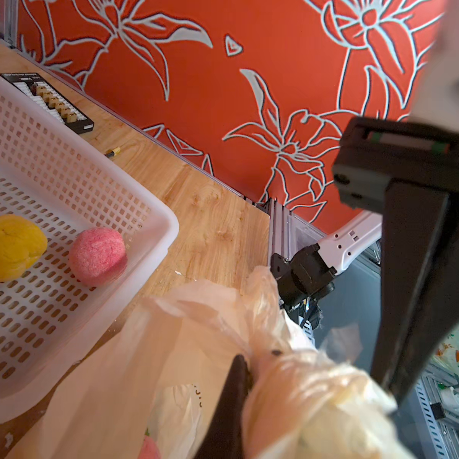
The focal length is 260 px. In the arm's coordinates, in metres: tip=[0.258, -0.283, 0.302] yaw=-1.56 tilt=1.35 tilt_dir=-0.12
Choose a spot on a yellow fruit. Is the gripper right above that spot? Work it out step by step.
Yellow fruit: pixel (4, 244)
Where the gripper would land: below the image
Offset right in the image ≈ -0.171 m
Offset up in the image ≈ 0.148 m
Image right, in the arm's axes = (cos(yaw), sin(yaw)) = (cos(-1.56), sin(-1.56)) = (0.011, -1.000)
Image up, in the arm's axes = (-sin(yaw), cos(yaw)) = (1.000, 0.011)
Move = offset right * image right + offset up * image up = -0.171 * (0.011, -1.000) + 0.148 * (1.000, 0.011) = (0.146, 0.173) m
New position = tip + move = (0.258, -0.283) + (0.146, 0.173) = (0.404, -0.110) m
Distance to move = sqrt(0.146^2 + 0.173^2) = 0.226 m
Lined up (within 0.02 m)? 0.226 >= 0.02, so no
